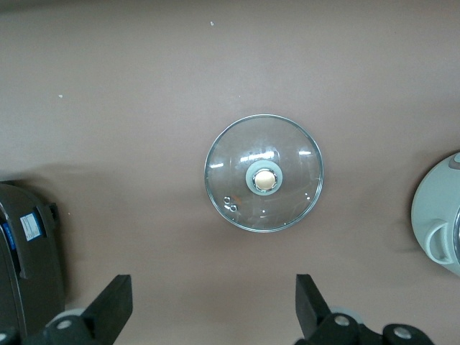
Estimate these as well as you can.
(1) the lid at pixel (264, 165) how wide
Solution: Approximately 23.5 centimeters.
